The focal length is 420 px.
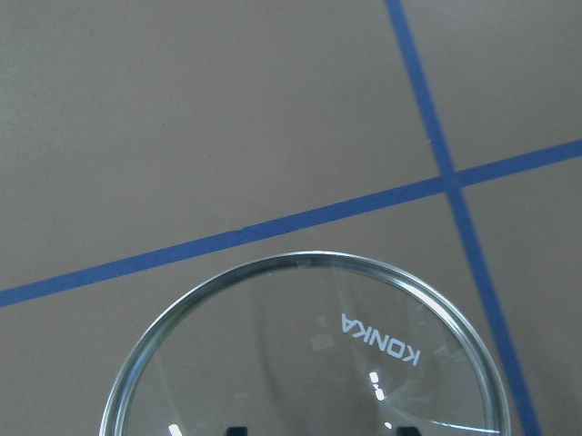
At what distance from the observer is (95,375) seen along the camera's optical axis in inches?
10.38

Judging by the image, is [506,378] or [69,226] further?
[69,226]

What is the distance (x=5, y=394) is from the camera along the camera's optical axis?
266 millimetres

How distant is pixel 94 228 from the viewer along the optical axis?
27.2cm

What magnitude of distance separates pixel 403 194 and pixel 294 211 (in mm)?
68

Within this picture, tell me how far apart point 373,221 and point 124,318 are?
0.17 meters

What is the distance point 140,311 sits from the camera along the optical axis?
0.871 ft

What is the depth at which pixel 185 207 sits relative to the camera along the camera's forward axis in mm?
270

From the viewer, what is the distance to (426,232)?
258 millimetres

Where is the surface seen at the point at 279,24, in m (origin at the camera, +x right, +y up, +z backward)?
(-0.007, 0.129, -0.277)

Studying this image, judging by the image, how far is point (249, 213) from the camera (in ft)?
0.87

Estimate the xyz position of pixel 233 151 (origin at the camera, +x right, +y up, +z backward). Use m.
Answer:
(-0.037, 0.044, -0.271)

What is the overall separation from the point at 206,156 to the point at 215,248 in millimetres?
59

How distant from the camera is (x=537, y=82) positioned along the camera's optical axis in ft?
0.86

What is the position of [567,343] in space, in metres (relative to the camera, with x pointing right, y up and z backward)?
(0.163, -0.073, -0.247)

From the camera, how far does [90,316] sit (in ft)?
0.88

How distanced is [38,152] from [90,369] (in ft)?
0.48

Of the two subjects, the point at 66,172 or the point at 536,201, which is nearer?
the point at 536,201

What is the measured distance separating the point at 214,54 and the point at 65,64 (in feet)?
0.33

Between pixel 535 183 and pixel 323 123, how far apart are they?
0.14 m

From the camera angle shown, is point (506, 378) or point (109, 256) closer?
point (506, 378)
